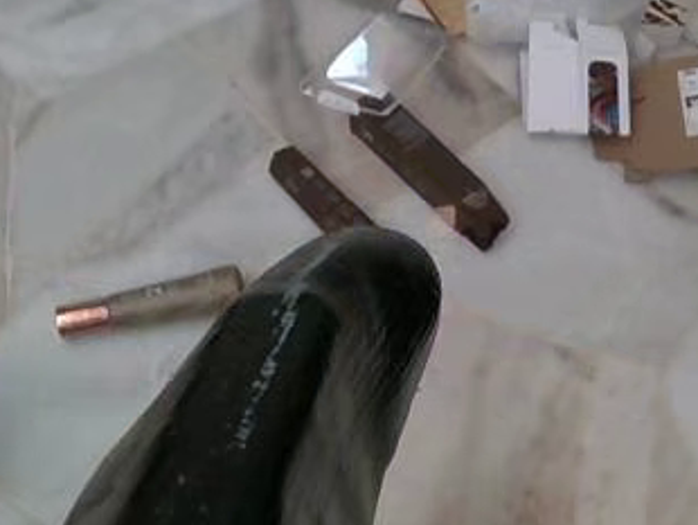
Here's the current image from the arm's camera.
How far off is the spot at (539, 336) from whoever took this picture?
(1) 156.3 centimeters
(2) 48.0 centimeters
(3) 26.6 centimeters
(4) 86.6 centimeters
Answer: 4
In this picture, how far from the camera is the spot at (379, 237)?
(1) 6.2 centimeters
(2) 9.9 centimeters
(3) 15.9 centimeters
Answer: 2
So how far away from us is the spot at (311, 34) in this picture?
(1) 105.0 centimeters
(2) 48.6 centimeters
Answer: 1
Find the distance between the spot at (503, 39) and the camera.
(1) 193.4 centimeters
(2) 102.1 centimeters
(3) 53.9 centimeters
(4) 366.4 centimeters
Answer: 2
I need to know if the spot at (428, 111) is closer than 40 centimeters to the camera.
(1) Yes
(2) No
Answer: 2
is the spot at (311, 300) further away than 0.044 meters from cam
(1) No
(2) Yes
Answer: 2
